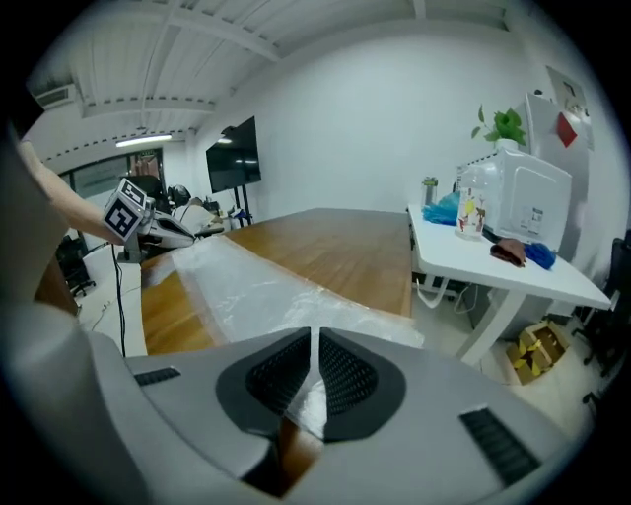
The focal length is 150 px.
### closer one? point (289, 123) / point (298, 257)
That's point (298, 257).

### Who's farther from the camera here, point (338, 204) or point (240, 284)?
That's point (338, 204).

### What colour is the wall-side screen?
The screen is black.

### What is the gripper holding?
It seems to have the edge of a clear plastic sheet or bag between its fingers.

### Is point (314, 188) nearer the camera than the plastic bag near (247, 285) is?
no

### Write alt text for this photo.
A fisheye view from a gripper shows clear plastic lying on a wooden table in a white room, with a white side table to the right.

